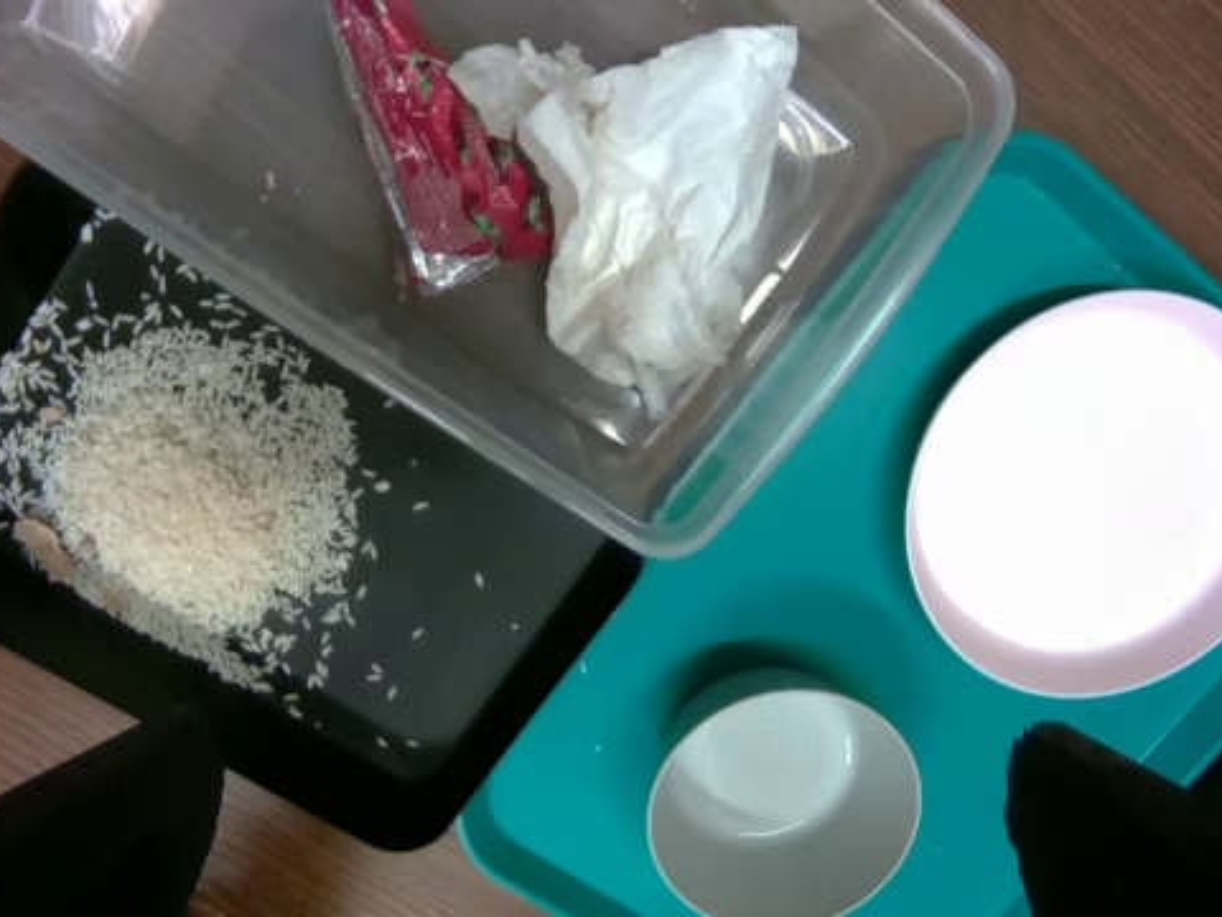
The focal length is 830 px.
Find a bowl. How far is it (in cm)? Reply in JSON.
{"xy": [782, 803], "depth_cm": 40.9}
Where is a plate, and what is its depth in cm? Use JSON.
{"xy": [1106, 490], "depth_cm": 38.4}
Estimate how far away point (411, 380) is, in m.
0.261
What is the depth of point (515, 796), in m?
0.400
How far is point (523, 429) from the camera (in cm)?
34.0
